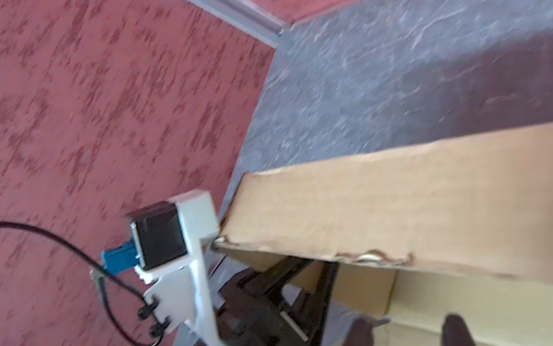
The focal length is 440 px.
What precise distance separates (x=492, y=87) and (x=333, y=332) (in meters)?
0.256

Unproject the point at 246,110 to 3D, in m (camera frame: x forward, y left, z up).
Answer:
(0.855, 0.048, 0.110)

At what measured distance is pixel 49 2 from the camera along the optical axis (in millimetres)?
723

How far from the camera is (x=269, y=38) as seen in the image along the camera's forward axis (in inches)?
33.39

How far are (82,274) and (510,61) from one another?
2.169 feet

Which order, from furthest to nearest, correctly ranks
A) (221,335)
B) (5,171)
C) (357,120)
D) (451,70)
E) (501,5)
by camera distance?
(5,171) → (357,120) → (451,70) → (501,5) → (221,335)

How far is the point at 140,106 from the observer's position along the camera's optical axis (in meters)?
0.781

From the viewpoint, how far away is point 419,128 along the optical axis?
16.39 inches

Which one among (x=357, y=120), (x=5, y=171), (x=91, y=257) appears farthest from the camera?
(x=91, y=257)

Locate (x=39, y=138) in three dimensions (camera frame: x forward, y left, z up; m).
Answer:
(0.730, 0.312, 0.054)

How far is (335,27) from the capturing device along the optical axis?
2.078 feet

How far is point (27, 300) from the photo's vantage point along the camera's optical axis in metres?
0.743

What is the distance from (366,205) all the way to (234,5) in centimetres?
68.9

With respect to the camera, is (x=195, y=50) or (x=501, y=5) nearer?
(x=501, y=5)

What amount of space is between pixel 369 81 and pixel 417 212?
366 mm

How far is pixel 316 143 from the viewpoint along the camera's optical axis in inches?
22.76

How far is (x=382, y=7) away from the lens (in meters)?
0.536

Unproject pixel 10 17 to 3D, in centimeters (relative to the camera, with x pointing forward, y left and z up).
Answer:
(70.6, 35.1, 20.8)

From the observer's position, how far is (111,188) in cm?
77.3

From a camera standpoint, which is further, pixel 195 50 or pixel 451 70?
pixel 195 50

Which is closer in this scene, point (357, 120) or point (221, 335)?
point (221, 335)

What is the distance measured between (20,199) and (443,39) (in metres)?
0.601

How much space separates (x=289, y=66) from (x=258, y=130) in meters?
0.108
